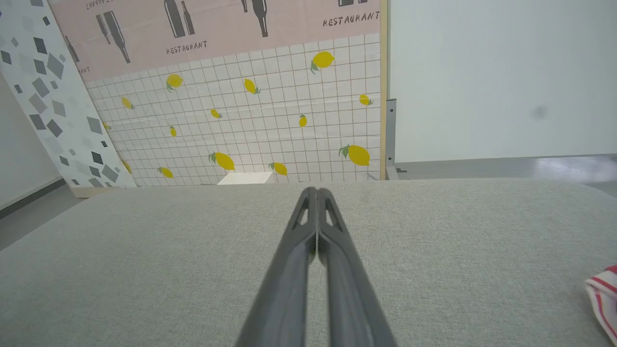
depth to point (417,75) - 93.1 centimeters.
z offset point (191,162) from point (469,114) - 15.6 centimeters.
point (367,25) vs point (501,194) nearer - Point (501,194).
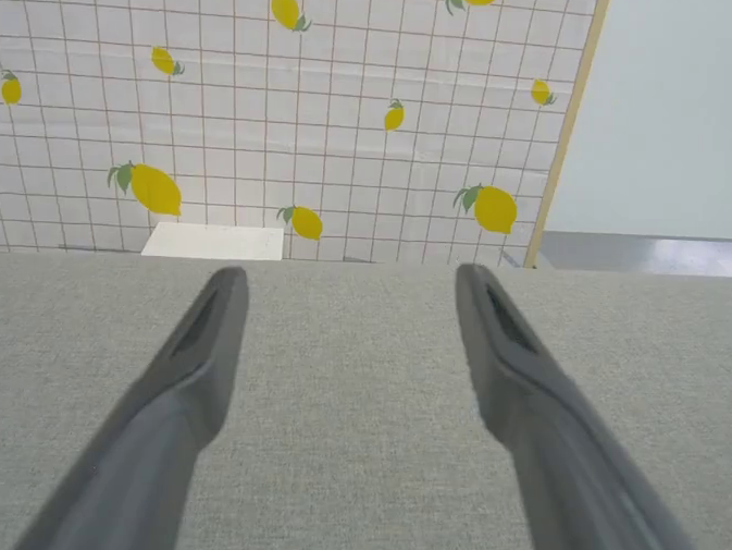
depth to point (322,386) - 29.5 centimeters.
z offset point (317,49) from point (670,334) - 40.7 centimeters.
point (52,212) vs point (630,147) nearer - Point (52,212).
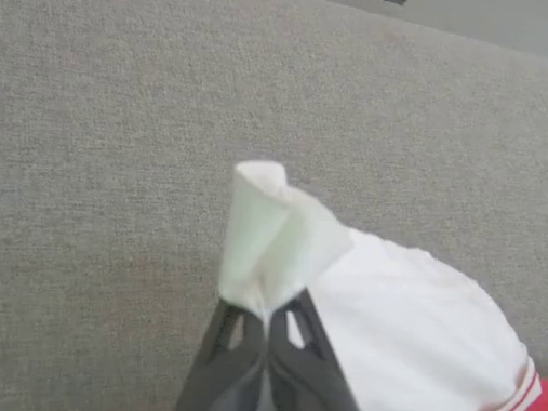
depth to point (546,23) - 117.9 centimeters.
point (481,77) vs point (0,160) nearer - Point (0,160).
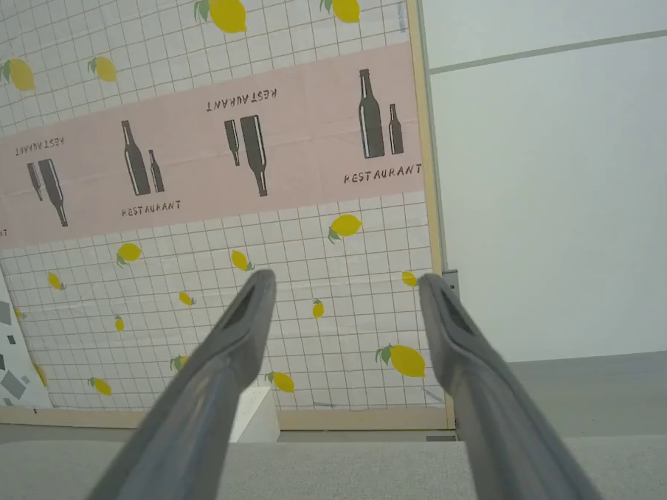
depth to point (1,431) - 125.7 centimeters.
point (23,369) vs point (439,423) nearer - Point (439,423).
